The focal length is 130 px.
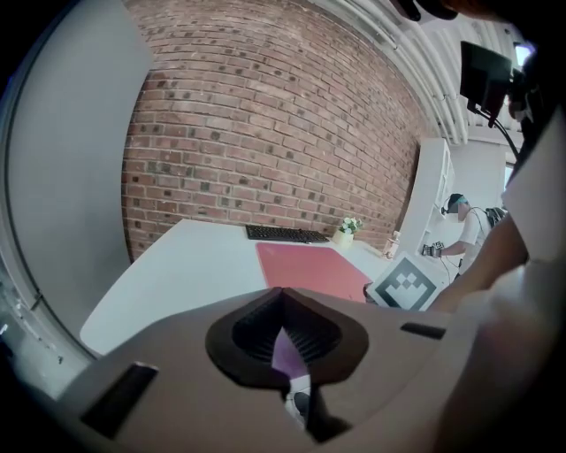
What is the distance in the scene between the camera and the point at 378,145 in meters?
0.778

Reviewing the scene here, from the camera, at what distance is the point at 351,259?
0.588 metres

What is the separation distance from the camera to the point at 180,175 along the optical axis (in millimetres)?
501

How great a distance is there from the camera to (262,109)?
506mm

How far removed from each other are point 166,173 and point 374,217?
1.432 m

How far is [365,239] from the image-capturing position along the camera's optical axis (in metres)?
1.065

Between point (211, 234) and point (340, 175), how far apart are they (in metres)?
0.783

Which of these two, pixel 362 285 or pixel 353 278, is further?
pixel 353 278

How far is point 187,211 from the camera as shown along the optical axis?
0.566 metres

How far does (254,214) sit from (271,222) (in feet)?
0.355

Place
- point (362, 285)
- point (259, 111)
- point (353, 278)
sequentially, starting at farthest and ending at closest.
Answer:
point (259, 111) → point (353, 278) → point (362, 285)

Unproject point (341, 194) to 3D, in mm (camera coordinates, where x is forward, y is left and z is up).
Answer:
(812, -391, 203)

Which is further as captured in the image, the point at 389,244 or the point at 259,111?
the point at 389,244

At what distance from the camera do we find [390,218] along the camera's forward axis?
3.626 feet

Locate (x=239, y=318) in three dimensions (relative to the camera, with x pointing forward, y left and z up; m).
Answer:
(0.061, 0.023, -0.049)

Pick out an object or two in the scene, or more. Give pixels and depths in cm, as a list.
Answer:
- brick wall [264,133]: 55.5 cm

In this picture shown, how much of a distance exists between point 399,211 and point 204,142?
1.725m

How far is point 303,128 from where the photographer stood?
1.962 feet
